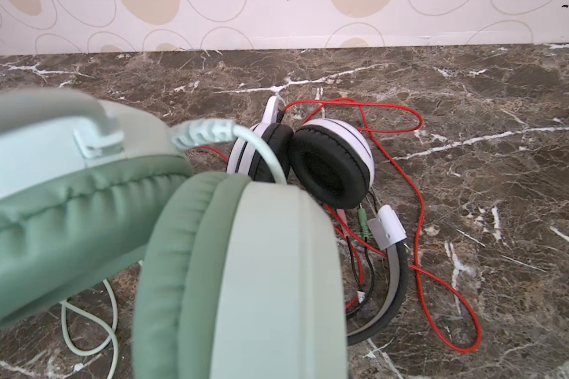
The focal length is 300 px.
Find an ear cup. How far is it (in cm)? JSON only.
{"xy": [332, 163], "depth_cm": 28.7}
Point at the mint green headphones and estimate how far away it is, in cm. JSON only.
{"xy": [50, 187], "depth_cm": 7.8}
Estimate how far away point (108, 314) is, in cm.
32.2
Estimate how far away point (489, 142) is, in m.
0.381
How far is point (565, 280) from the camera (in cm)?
29.5
